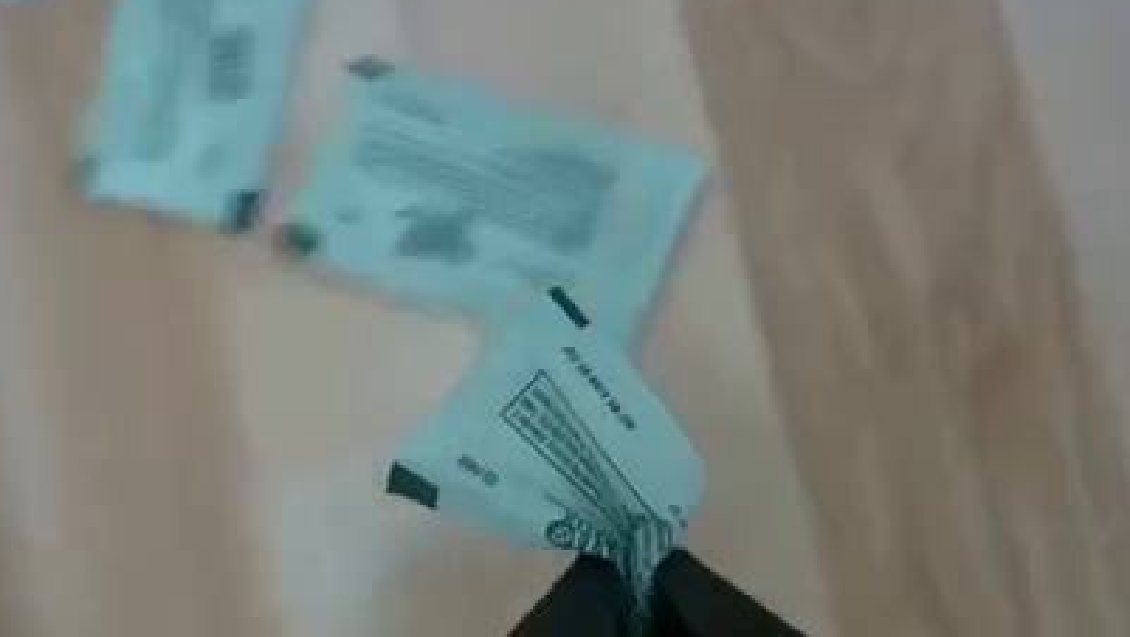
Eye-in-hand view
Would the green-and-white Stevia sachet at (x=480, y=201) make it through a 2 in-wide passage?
yes

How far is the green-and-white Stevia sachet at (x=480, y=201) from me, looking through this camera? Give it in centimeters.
Roughly 15 cm from the viewpoint.

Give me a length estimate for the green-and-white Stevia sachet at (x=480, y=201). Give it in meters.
Best guess, 0.06 m.

